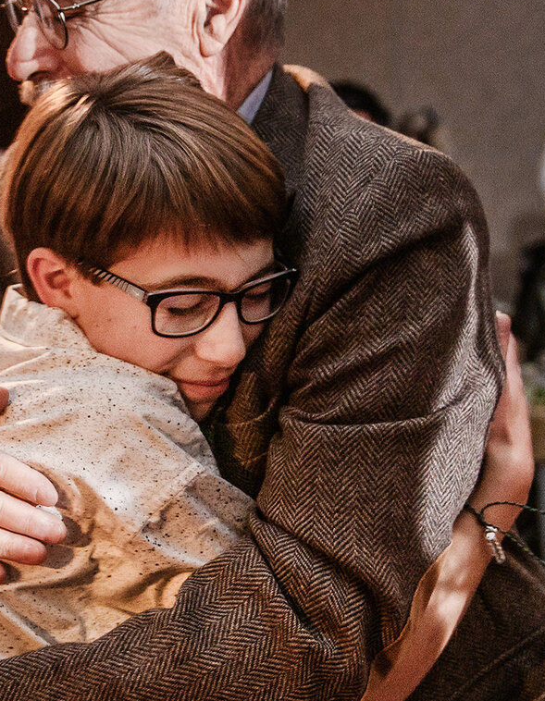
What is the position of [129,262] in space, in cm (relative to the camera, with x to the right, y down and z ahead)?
(-11, -7, 103)

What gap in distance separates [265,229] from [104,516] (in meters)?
0.26

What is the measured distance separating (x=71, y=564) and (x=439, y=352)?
32cm

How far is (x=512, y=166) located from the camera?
6817mm

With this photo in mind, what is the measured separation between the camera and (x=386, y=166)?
1.06 m

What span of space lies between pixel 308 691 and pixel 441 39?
621cm

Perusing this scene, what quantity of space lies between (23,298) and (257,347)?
0.21m

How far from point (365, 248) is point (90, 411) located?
0.24 m

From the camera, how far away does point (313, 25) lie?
6994mm

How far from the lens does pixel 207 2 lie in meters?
1.23

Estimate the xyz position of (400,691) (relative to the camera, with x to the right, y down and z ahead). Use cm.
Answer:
(10, 28, 107)

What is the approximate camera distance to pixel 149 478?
0.97 metres

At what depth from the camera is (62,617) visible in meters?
1.02

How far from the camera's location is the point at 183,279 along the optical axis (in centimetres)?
103

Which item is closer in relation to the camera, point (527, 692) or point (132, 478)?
point (132, 478)

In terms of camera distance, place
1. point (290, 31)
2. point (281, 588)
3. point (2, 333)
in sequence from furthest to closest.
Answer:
point (290, 31) → point (2, 333) → point (281, 588)

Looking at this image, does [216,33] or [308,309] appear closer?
[308,309]

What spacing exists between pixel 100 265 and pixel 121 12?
0.98ft

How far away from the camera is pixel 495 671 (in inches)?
46.2

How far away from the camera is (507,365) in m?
1.21

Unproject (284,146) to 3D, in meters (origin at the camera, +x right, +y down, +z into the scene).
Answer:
(0.01, -0.18, 1.18)

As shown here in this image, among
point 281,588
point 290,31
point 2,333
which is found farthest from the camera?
point 290,31

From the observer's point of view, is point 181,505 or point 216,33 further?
point 216,33
